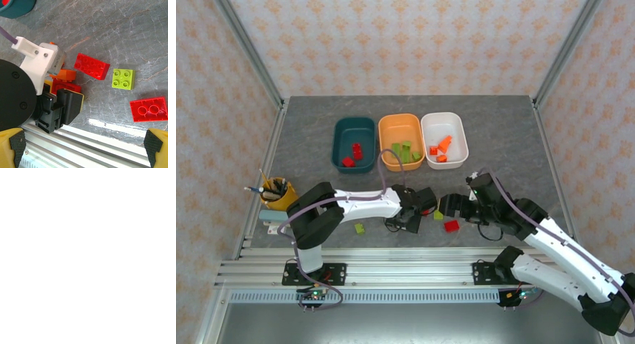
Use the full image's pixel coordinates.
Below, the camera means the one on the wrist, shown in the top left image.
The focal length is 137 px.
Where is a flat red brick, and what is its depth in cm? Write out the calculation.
Position in the image: (149, 109)
Edges: (131, 112), (167, 108)
Span in pixels = sqrt((167 - 131)^2 + (112 - 108)^2) = 36 px
Physical span ≈ 4.9 cm
Depth = focal length * physical span / span in pixels = 137 * 4.9 / 36 = 18.6 cm
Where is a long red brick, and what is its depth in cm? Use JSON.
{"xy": [92, 66], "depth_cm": 24.9}
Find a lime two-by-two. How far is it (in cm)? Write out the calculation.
Position in the image: (123, 78)
Edges: (112, 78), (134, 80)
Span in pixels = sqrt((134 - 112)^2 + (80 - 78)^2) = 22 px
Physical span ≈ 3.5 cm
Depth = focal length * physical span / span in pixels = 137 * 3.5 / 22 = 21.8 cm
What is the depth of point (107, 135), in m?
0.26
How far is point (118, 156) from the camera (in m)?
0.25
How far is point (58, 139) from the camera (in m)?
0.33
